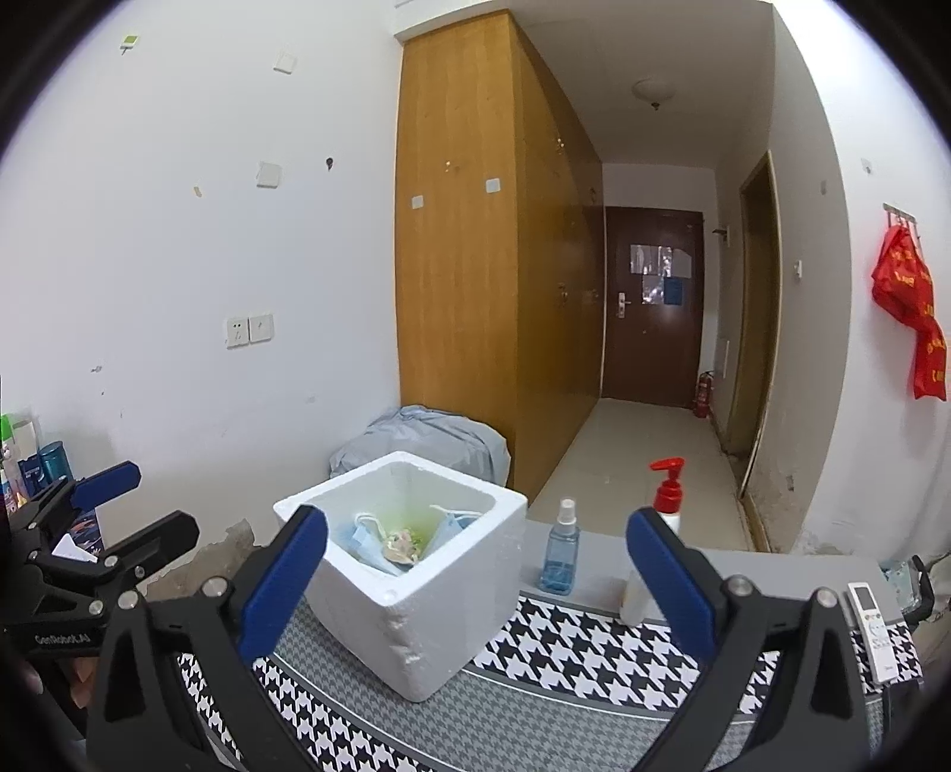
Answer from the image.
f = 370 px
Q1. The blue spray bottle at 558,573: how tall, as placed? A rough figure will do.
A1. It's 12 cm tall.

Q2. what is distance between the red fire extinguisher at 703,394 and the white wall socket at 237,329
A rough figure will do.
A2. Approximately 368 cm.

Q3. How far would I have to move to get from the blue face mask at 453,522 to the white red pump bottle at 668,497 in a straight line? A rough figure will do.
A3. Around 21 cm, point to point.

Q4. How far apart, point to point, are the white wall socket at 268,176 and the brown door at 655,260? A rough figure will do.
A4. Roughly 344 cm.

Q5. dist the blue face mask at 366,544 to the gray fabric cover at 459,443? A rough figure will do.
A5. Roughly 107 cm.

